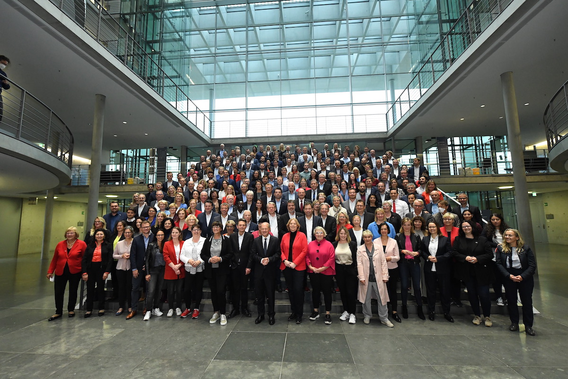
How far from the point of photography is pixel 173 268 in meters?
5.18

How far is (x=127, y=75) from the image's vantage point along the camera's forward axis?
911 cm

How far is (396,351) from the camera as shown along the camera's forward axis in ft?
12.4

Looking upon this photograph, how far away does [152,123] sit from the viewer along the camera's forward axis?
13250mm

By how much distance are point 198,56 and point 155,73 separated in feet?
27.8

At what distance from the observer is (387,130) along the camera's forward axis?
16.9m

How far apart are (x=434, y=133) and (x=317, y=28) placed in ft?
39.2

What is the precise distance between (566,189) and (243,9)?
23627mm

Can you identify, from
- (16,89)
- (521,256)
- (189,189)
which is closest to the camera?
(521,256)

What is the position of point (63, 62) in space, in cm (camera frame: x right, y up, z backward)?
(-610, 351, -802)

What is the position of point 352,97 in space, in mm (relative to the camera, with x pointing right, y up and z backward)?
(4594, 6141, -19312)

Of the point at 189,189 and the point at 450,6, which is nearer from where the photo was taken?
the point at 189,189

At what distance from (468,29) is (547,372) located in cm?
1058

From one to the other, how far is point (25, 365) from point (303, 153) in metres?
9.32

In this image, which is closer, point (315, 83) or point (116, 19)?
point (116, 19)

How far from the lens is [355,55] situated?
20422 mm

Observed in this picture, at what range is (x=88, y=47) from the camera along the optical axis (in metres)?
7.47

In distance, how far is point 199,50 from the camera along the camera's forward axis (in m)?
21.3

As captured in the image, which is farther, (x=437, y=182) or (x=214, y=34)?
(x=214, y=34)

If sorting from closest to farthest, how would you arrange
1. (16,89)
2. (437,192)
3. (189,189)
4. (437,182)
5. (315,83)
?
1. (437,192)
2. (189,189)
3. (16,89)
4. (437,182)
5. (315,83)

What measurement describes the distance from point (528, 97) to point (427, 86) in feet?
12.0

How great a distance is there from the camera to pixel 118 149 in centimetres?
1867

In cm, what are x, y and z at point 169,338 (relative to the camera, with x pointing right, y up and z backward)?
(-171, -221, -430)
